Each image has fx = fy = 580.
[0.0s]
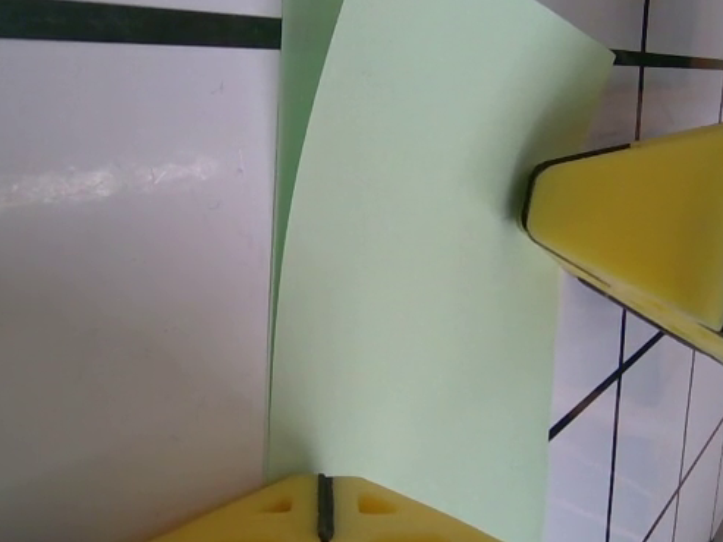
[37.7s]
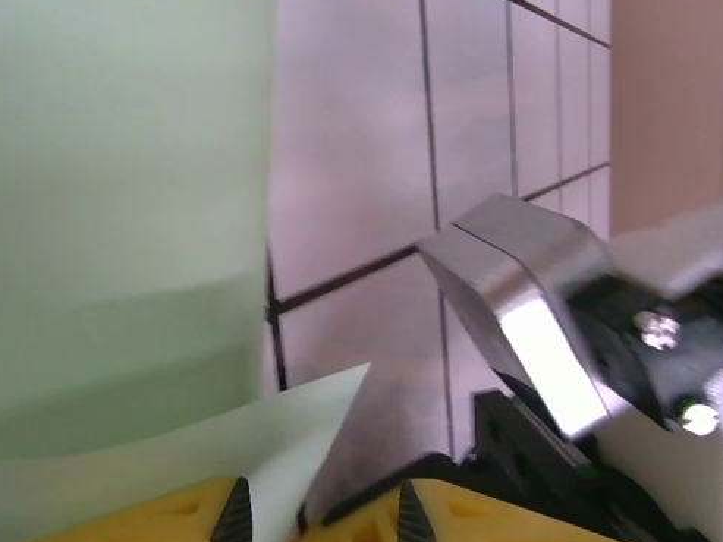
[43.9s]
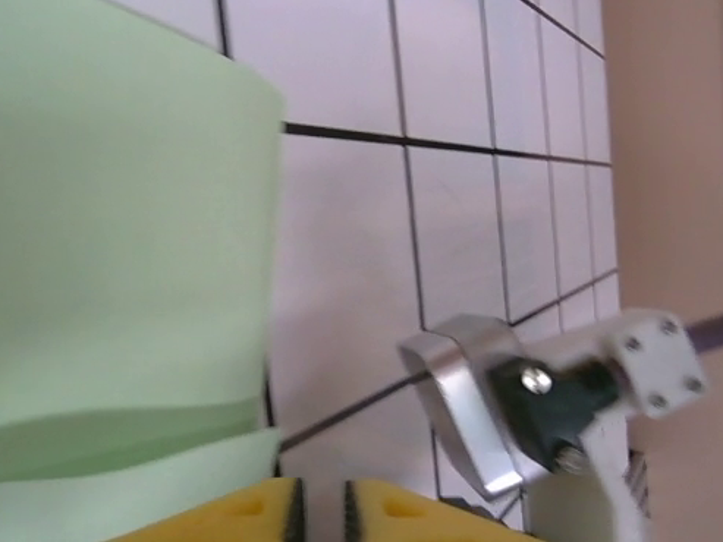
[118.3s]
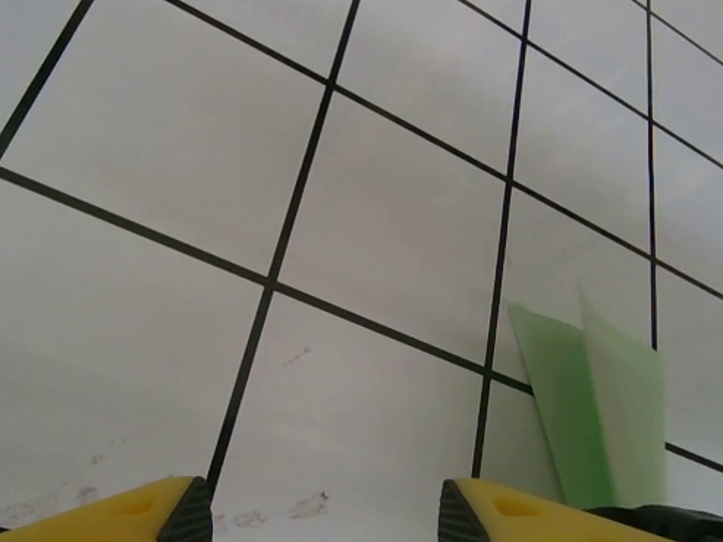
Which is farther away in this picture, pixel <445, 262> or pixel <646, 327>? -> Measured from the camera, the farther of pixel <445, 262> and pixel <646, 327> is pixel <646, 327>.
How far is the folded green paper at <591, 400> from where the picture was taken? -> Relative to the camera, the folded green paper at <591, 400> sits at a depth of 268 millimeters.
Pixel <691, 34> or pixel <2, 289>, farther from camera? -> Between pixel <691, 34> and pixel <2, 289>, the greater distance from the camera belongs to pixel <691, 34>.
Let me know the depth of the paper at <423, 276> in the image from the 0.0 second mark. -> The paper at <423, 276> in the image from the 0.0 second mark lies at roughly 109 millimeters from the camera.
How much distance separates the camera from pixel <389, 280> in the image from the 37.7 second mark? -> From where the picture was taken, pixel <389, 280> in the image from the 37.7 second mark is about 191 millimeters away.
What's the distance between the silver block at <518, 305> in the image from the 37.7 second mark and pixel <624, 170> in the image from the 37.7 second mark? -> The distance from the silver block at <518, 305> in the image from the 37.7 second mark to pixel <624, 170> in the image from the 37.7 second mark is 564 millimeters.
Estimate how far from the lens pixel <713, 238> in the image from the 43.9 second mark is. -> Pixel <713, 238> in the image from the 43.9 second mark is at a depth of 590 millimeters.
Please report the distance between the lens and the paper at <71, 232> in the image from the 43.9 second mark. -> The camera's distance to the paper at <71, 232> in the image from the 43.9 second mark comes out to 126 millimeters.
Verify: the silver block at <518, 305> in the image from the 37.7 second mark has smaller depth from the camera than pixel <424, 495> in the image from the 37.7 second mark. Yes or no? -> No.
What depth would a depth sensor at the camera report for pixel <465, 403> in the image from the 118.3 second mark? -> Measured from the camera, pixel <465, 403> in the image from the 118.3 second mark is 234 millimeters away.
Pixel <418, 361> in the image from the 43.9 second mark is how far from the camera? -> In camera coordinates, pixel <418, 361> in the image from the 43.9 second mark has a depth of 149 millimeters.
